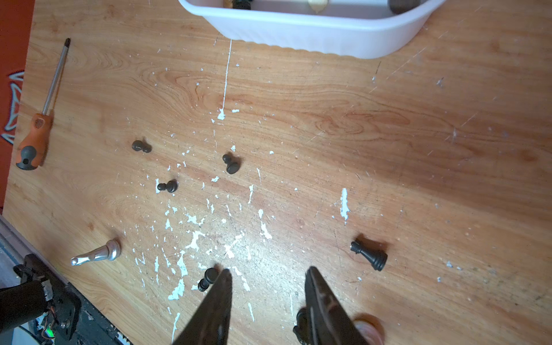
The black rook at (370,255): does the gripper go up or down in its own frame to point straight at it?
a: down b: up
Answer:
a: down
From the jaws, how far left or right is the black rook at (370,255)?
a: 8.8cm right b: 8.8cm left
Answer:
a: 8.8cm right
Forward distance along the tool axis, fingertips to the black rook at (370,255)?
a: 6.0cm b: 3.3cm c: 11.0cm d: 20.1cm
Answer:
a: 6.0cm
